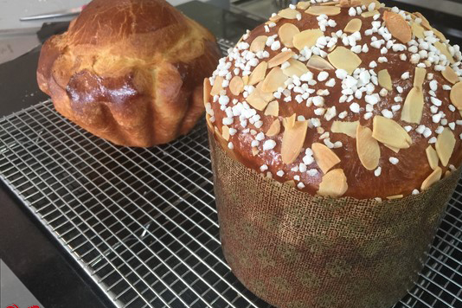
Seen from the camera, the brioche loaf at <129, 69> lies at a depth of 66.4 cm.
